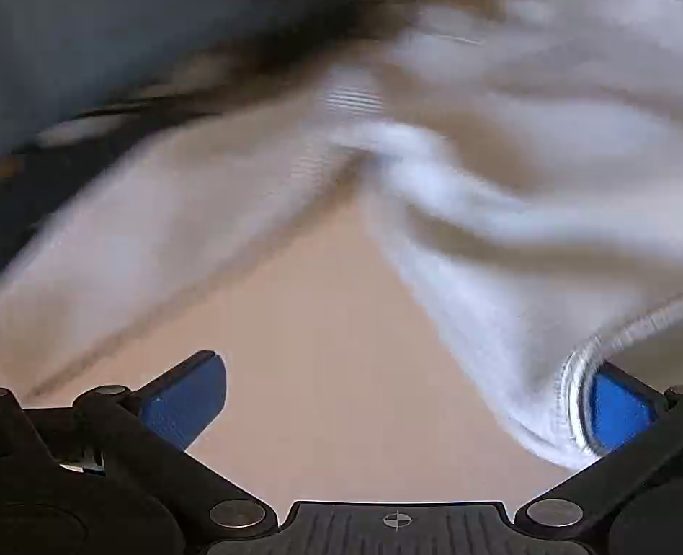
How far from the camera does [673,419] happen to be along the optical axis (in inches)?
3.20

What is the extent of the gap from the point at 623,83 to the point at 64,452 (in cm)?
34.8

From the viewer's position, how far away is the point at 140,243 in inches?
12.94

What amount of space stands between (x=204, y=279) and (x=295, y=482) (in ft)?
0.481

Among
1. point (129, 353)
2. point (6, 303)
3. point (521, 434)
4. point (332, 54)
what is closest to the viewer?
point (521, 434)

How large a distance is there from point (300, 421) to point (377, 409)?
0.035m

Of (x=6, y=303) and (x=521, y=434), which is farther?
(x=6, y=303)

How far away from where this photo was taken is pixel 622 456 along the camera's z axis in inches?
2.87

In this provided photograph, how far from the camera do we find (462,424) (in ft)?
0.658

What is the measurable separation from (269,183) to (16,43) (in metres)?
0.214

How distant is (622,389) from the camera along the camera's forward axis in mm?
108

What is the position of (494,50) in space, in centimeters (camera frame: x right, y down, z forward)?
(11.6, -17.5, 38.3)

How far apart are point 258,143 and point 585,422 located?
0.273 meters

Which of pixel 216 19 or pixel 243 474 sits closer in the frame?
pixel 243 474

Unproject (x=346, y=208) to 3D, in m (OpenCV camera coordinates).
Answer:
(0.003, -0.040, 0.313)

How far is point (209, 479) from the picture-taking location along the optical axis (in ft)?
0.244

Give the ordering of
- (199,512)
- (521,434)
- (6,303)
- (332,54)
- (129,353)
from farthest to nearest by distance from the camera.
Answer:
(332,54)
(6,303)
(129,353)
(521,434)
(199,512)

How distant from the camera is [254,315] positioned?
0.917 feet

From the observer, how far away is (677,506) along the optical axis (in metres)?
0.057

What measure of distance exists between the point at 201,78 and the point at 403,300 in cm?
34.3

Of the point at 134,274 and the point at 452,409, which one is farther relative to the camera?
the point at 134,274

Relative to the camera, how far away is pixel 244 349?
26.6 cm

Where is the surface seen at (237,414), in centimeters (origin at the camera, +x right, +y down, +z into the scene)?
(-4.8, 6.3, 24.0)
